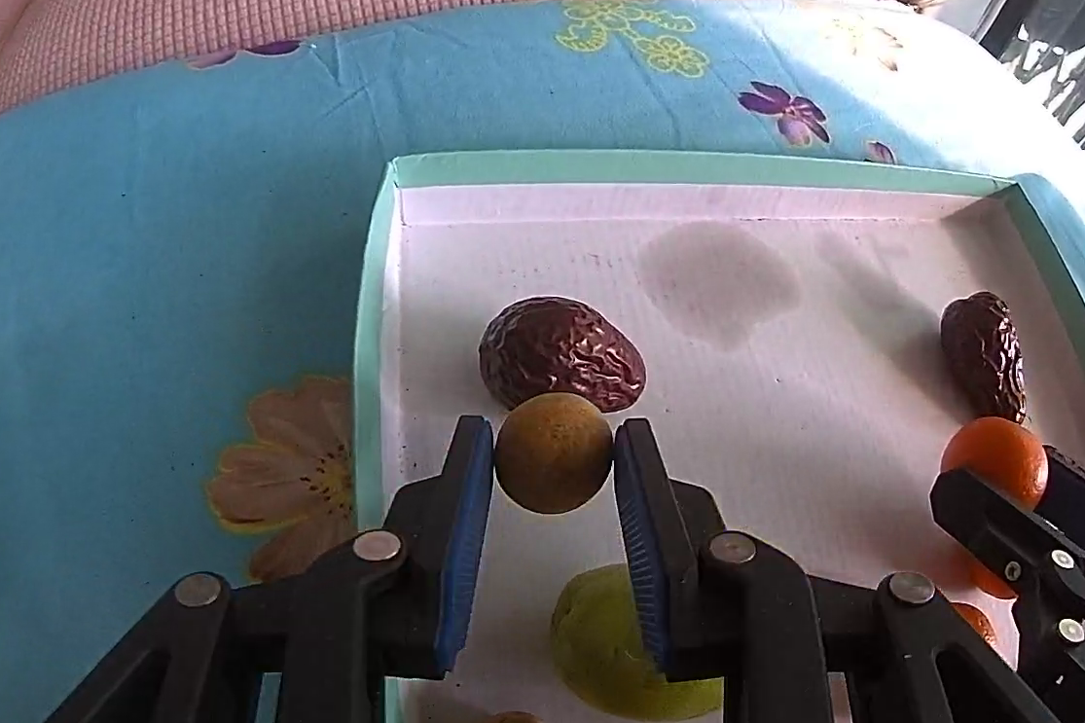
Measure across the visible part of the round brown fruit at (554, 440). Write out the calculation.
Actual size ~ 2.7 cm
Opposite edges: (544, 515), (562, 392)
Size in the image = sqrt((562 - 544)**2 + (515 - 392)**2) = 124 px
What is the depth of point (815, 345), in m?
0.19
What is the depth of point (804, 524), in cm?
15.8
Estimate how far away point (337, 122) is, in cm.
22.5
